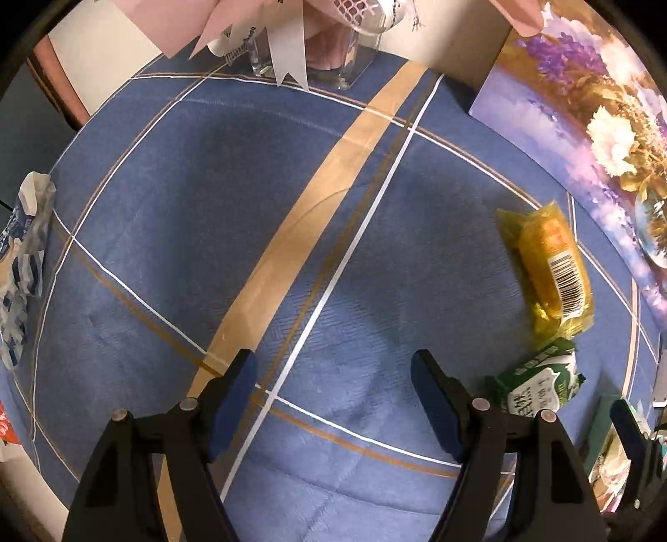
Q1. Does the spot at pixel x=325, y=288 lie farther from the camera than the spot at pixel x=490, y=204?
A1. no

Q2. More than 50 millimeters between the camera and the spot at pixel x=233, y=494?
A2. yes

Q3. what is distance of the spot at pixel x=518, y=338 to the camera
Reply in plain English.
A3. It's roughly 143 millimeters from the lens.

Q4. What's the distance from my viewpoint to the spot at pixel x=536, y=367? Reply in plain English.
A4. It's about 119 millimeters away.

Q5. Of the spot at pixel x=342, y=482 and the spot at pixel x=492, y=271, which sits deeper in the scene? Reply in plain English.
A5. The spot at pixel x=492, y=271 is the farther one.

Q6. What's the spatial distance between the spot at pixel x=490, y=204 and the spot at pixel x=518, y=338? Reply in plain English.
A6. It's about 105 millimeters.

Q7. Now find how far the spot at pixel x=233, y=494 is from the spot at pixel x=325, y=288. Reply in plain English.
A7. Roughly 144 millimeters in a straight line.

